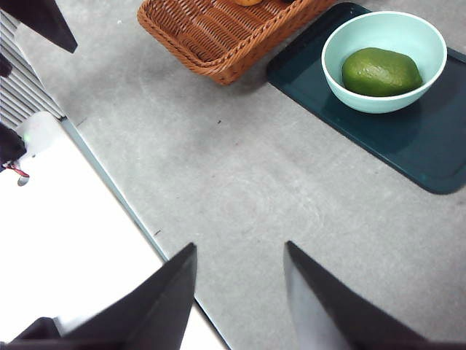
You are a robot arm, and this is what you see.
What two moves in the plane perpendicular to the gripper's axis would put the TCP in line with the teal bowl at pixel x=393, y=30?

Right: 17.2 centimeters and up: 8.8 centimeters

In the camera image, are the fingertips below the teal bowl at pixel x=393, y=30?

Yes

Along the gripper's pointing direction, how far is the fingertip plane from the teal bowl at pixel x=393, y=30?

29.6 centimeters

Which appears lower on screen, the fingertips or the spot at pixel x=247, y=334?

The spot at pixel x=247, y=334

